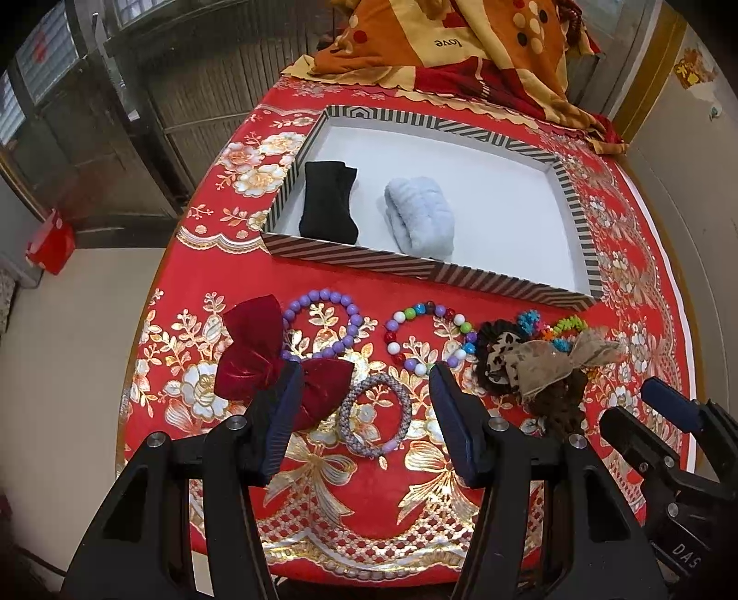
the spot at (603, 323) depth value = 9.3 in
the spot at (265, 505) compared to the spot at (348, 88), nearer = the spot at (265, 505)
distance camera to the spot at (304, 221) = 8.9 in
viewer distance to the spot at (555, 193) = 12.0 in
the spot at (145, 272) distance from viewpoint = 45.8 in
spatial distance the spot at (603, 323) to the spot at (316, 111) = 19.1 in
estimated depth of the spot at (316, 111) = 14.4 in
